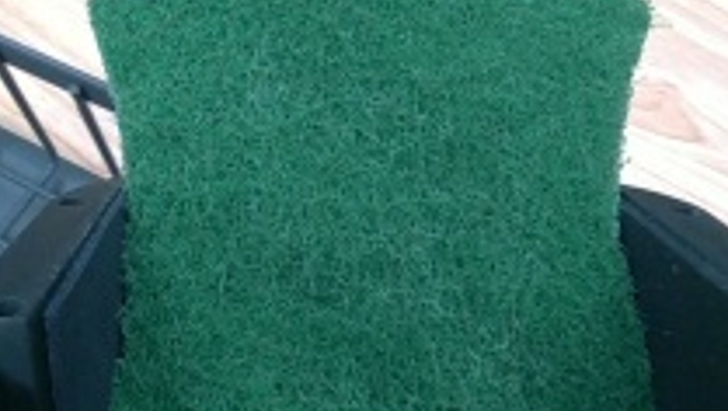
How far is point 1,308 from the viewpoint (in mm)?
68

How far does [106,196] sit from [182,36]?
0.022 metres

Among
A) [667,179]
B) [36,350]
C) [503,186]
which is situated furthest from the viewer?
[667,179]

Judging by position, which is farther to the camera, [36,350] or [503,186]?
[503,186]

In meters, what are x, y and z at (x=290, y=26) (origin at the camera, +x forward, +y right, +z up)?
(0.090, -0.009, 0.021)

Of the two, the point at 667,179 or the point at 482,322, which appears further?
the point at 667,179

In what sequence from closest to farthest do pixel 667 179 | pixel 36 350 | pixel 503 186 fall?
pixel 36 350, pixel 503 186, pixel 667 179

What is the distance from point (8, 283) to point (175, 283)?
0.064 ft

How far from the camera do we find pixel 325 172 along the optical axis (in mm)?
88

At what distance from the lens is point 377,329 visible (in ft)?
0.277

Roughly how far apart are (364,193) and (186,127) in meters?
0.022

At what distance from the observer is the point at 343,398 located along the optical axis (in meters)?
0.082

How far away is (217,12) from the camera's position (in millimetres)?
91

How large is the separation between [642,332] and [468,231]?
0.078 feet

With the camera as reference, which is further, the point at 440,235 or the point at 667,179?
the point at 667,179

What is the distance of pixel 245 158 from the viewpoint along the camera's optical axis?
0.287 ft

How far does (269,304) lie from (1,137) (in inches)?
7.86

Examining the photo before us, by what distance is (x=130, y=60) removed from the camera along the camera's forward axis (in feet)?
0.295

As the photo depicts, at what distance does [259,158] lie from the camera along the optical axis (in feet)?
0.287

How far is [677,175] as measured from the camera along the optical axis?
0.291m

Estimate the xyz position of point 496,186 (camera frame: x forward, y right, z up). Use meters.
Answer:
(0.087, 0.015, 0.002)

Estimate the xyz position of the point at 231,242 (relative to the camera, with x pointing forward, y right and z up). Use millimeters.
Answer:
(86, -15, -4)
